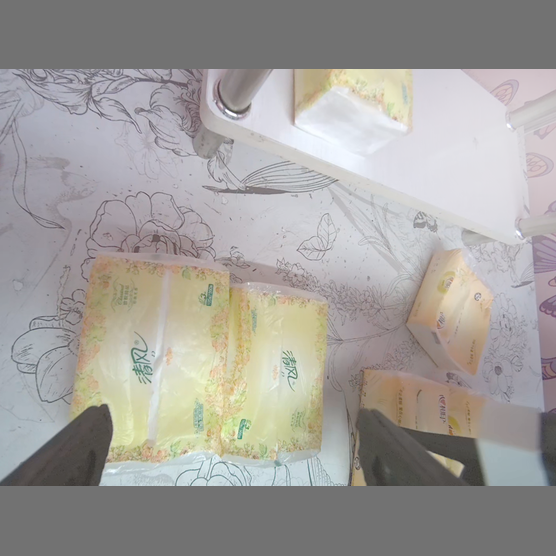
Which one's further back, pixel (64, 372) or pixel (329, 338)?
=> Pixel (329, 338) is the farther one.
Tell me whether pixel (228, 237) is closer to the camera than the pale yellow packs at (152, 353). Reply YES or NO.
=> NO
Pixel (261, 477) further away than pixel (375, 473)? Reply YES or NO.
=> YES
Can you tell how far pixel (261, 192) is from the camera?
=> Roughly 27.1 cm from the viewpoint.
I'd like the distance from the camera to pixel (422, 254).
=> 41.6 cm or so.
